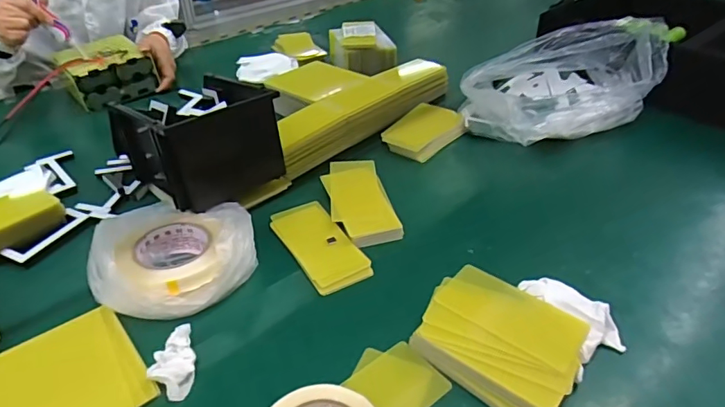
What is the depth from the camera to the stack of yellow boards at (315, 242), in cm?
61.9
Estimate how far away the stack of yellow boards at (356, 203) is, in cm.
68.2
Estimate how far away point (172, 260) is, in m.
0.54
